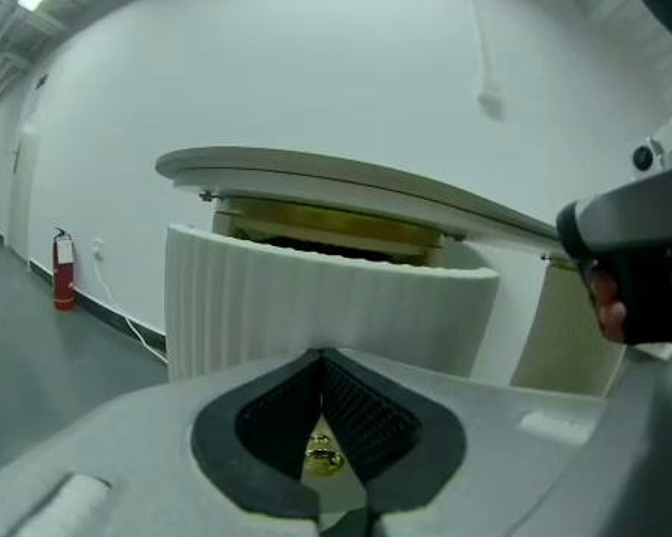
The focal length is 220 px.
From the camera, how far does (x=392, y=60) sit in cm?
65.3

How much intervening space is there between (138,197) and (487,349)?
1.749 m

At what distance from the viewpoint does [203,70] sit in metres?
0.706

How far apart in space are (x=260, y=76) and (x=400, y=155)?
67.2cm

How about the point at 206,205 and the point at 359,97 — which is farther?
the point at 206,205

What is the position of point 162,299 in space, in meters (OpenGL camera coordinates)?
(-0.826, -0.167, -0.915)

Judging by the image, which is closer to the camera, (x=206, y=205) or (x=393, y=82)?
(x=393, y=82)

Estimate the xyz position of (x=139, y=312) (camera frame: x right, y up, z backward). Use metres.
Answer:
(-1.017, -0.259, -0.946)

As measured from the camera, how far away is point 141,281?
2.991 ft

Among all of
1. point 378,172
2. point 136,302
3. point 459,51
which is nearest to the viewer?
point 378,172

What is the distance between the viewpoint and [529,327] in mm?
818

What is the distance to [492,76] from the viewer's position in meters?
0.628

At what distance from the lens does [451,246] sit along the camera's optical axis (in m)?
0.778

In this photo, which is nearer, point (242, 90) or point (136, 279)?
point (242, 90)

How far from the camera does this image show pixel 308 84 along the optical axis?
0.698 metres

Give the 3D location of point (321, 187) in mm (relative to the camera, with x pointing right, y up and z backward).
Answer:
(-10, 58, -152)

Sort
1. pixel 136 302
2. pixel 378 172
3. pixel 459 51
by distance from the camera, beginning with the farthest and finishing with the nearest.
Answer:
pixel 136 302 → pixel 459 51 → pixel 378 172

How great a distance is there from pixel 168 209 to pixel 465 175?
1.247 metres

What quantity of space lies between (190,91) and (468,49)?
126.4cm

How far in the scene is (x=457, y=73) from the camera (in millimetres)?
642

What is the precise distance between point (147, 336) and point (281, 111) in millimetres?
1264

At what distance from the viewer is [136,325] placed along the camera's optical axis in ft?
3.125

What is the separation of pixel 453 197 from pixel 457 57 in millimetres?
1019
